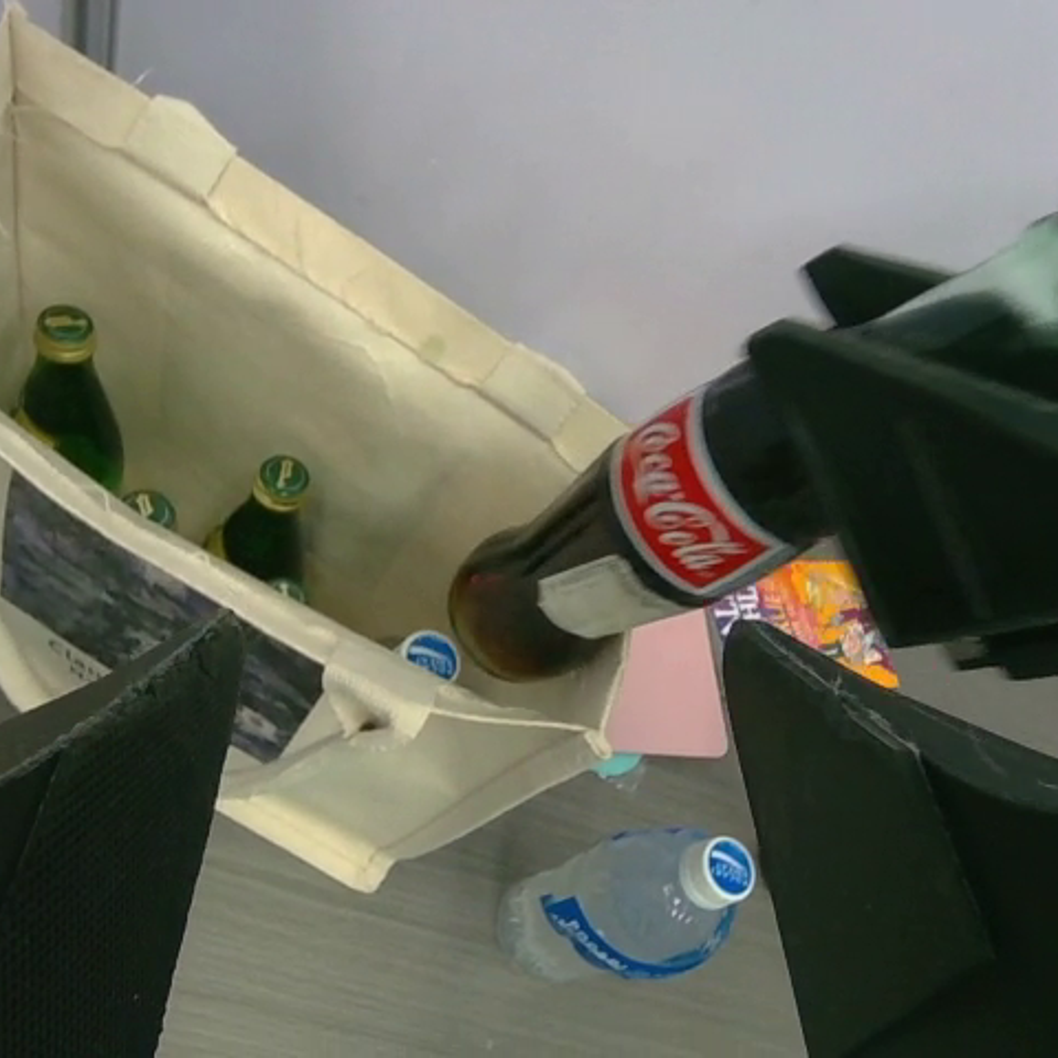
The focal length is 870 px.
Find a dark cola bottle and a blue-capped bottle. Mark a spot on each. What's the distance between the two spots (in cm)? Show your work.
Dark cola bottle: at (697, 505), depth: about 22.9 cm
Blue-capped bottle: at (638, 909), depth: about 42.7 cm
Difference in the image plane: about 19.4 cm
Depth difference = 42.7 - 22.9 = 19.8 cm
Distance = sqrt(difference in the image plane^2 + depth difference^2) = sqrt(19.4^2 + 19.8^2) = 27.7 cm
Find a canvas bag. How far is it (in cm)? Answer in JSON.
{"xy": [256, 331], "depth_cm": 40.9}
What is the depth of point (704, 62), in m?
0.553
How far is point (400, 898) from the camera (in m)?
0.536
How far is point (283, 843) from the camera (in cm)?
52.0
